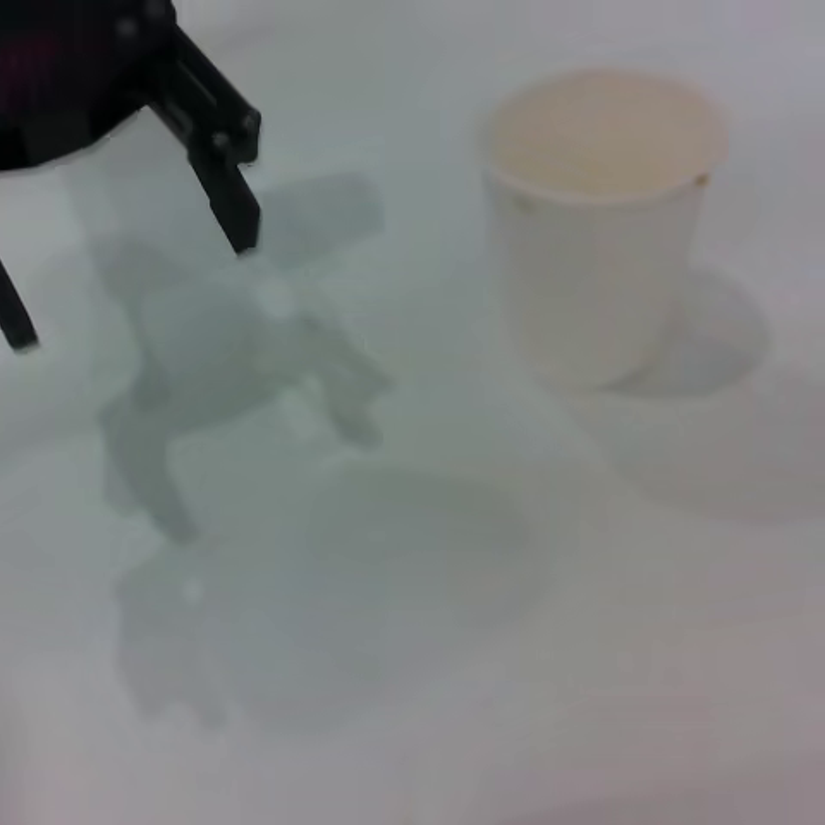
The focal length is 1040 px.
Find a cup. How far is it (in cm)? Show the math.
Pixel: (602, 155)
Endpoints: (534, 364), (627, 71)
Size in the image = sqrt((627 - 534)^2 + (364 - 71)^2) = 307 px
Real size ≈ 10.3 cm
Distance from the camera = focal length * real size / size in the image = 1040 * 10.3 / 307 = 34.9 cm
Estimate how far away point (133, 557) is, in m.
0.346
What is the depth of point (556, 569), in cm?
32.2
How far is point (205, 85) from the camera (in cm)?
29.6
